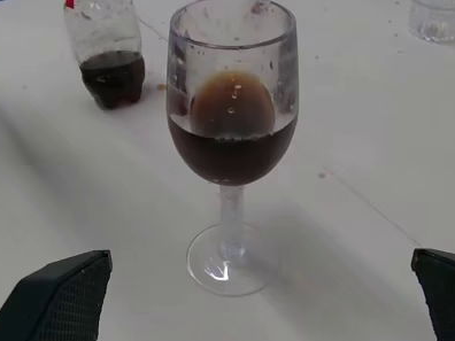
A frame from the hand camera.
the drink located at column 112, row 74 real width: 5.7 cm
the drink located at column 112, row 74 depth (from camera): 42.2 cm
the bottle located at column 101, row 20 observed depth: 39.2 cm
